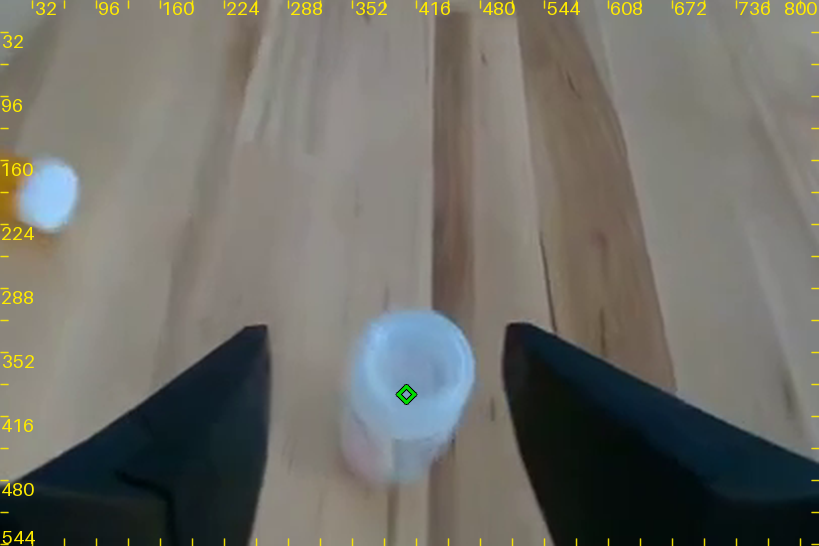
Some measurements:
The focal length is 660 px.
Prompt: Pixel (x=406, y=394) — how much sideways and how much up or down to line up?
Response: The offset is 0.7 centimetres right and 3.7 centimetres down.

